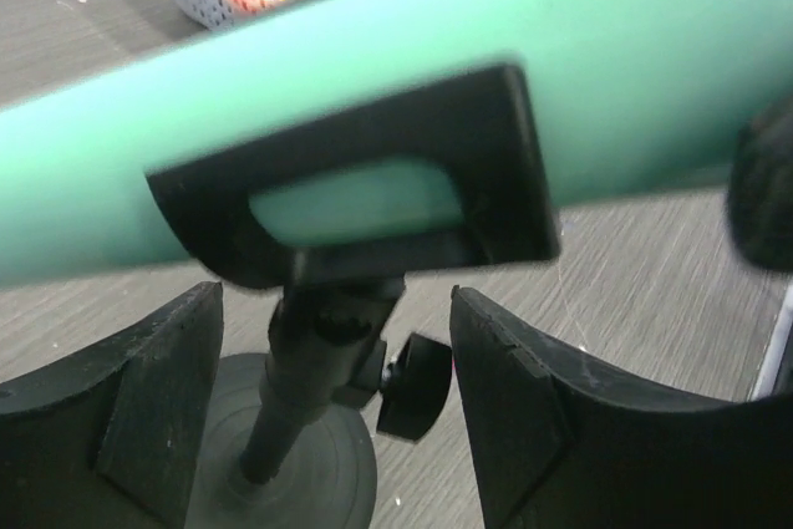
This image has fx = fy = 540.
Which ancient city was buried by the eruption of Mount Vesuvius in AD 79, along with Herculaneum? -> Pompeii
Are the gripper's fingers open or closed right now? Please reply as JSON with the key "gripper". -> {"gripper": "open"}
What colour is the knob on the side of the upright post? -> Black
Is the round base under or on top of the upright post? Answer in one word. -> Under
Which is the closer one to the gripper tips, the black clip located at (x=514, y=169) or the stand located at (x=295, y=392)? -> The stand
